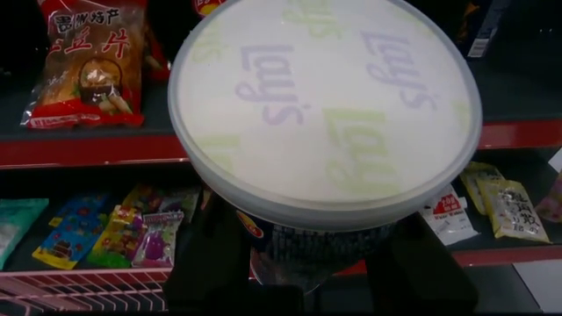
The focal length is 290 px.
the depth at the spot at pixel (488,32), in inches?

Around 20.7 in

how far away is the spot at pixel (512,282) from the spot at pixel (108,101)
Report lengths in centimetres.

Around 136.8 cm

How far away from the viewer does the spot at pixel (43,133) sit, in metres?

Around 0.410 m

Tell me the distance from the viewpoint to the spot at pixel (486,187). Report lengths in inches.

Around 31.8 in

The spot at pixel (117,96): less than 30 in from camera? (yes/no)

Yes

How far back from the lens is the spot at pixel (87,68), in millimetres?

Around 412 mm

